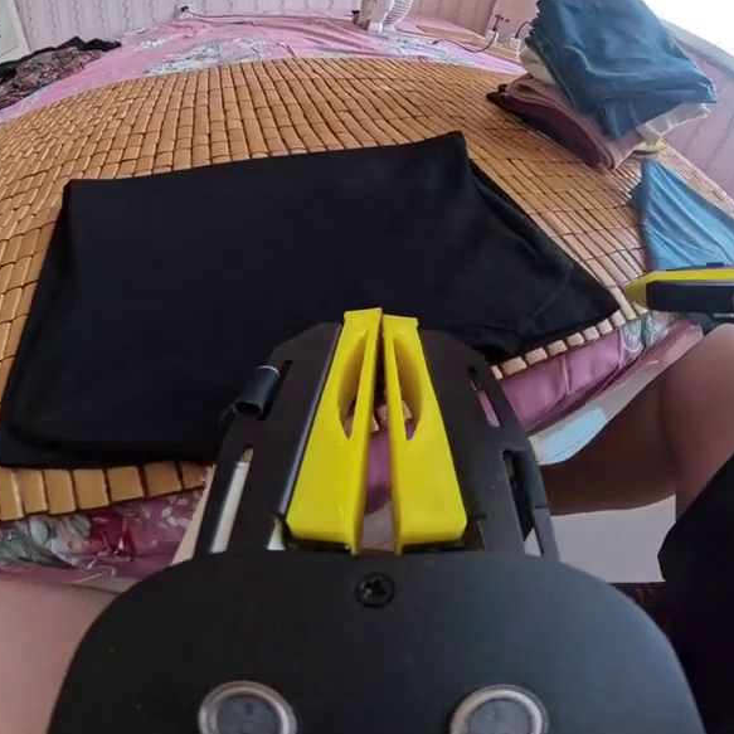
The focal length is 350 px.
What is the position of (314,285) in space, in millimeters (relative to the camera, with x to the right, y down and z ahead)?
(-40, -60, 257)

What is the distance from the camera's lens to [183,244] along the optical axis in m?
0.263

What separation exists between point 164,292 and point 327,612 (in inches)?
10.00

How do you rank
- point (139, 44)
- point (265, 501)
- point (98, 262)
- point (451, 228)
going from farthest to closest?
point (139, 44), point (451, 228), point (98, 262), point (265, 501)

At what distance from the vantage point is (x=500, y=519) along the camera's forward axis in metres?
0.064

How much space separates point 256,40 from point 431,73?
541mm

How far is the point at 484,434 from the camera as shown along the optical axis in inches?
3.14

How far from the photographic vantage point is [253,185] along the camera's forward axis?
0.314 meters

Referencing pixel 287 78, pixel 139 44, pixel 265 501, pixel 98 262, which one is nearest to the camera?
pixel 265 501

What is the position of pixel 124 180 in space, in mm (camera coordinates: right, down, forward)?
(-271, -191, 300)

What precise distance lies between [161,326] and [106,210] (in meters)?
0.176

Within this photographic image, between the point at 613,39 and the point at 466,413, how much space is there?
27.31 inches

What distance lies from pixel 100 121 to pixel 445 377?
2.205ft

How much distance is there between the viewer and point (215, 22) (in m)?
0.890

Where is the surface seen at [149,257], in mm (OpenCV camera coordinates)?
(-181, -83, 252)

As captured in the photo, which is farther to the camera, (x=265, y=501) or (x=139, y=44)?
(x=139, y=44)

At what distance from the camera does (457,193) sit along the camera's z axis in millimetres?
341

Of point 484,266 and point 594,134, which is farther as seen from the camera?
point 594,134

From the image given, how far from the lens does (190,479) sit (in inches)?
7.41

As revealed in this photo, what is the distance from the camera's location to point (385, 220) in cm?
30.5

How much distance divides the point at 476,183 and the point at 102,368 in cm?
40.4

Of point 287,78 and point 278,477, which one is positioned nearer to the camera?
point 278,477

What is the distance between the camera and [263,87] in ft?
1.587
